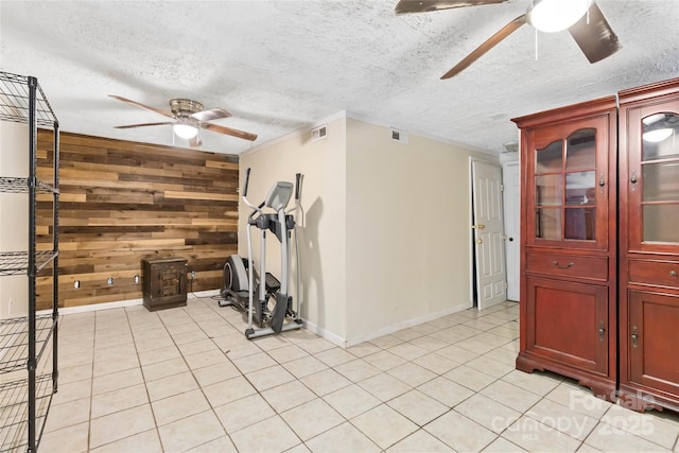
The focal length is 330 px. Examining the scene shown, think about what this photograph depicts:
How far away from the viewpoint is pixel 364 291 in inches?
137

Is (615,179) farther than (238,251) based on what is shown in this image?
No

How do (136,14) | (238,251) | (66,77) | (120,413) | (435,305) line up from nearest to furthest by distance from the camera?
(136,14) < (120,413) < (66,77) < (435,305) < (238,251)

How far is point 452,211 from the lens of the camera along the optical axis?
446 centimetres

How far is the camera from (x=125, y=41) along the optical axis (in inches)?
81.2

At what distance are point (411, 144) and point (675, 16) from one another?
7.80 feet

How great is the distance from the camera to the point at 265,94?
2.93 metres

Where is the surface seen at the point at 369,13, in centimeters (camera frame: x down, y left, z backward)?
(-114, -16, -175)

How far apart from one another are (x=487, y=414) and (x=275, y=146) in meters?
3.83

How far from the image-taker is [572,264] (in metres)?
2.54

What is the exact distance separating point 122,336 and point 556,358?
13.7 feet

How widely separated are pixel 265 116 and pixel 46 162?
300cm

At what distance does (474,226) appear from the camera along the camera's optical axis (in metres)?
4.70

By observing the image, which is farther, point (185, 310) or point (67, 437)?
point (185, 310)

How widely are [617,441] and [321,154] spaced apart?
3.24m

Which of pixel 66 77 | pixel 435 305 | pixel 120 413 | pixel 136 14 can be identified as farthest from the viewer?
pixel 435 305

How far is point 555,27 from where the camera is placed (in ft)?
4.58

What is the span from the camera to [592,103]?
2383 mm

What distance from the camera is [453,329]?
3.82 m

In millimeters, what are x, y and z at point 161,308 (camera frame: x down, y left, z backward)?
(1134, 2467, -4562)

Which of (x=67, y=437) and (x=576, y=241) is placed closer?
(x=67, y=437)

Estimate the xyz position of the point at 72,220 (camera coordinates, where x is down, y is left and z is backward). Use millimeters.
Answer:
(-85, 3570, -4398)

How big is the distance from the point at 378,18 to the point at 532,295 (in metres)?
2.43
